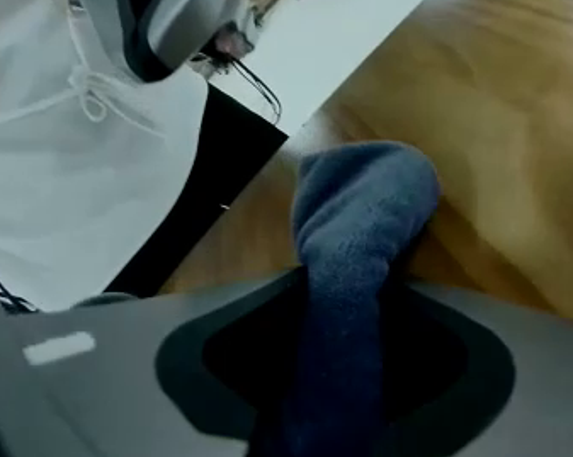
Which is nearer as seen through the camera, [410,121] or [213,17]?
[213,17]

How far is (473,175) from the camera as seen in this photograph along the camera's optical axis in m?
0.096

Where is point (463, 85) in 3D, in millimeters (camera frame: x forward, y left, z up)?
(104, -96, 74)

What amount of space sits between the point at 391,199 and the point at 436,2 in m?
0.184

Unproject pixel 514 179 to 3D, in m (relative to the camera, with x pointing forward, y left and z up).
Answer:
(0.081, -0.094, 0.015)

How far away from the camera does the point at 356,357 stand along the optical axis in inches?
3.37

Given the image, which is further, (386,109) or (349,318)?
(386,109)

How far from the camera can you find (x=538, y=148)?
0.073m

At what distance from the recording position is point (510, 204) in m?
0.082

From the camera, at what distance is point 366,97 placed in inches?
6.29

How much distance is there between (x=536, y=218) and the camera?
0.073 meters

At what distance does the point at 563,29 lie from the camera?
5.6 cm

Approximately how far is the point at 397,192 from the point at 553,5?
15.2 centimetres

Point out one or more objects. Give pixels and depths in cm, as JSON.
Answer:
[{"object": "cloth", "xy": [349, 230], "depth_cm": 8.8}]

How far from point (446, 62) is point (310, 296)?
0.153 metres

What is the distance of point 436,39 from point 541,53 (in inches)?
2.95

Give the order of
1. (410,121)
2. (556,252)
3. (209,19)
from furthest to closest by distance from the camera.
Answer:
(410,121) → (209,19) → (556,252)

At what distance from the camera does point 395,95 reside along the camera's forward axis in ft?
0.460
